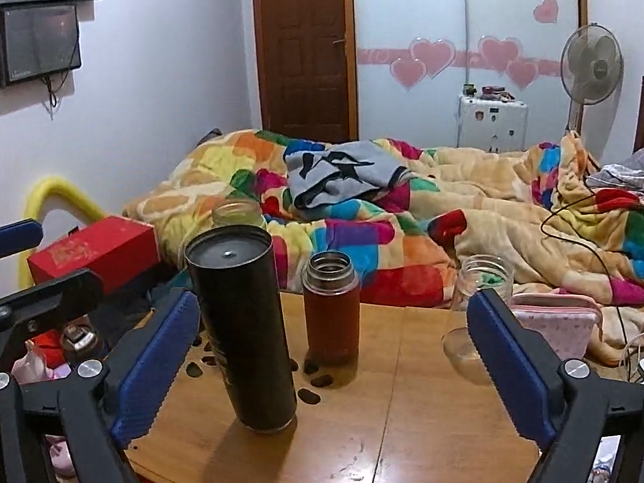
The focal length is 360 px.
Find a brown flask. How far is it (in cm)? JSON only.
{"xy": [331, 308], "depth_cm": 36.1}
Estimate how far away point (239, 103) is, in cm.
288.6
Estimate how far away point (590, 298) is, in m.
0.50
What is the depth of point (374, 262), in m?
0.69
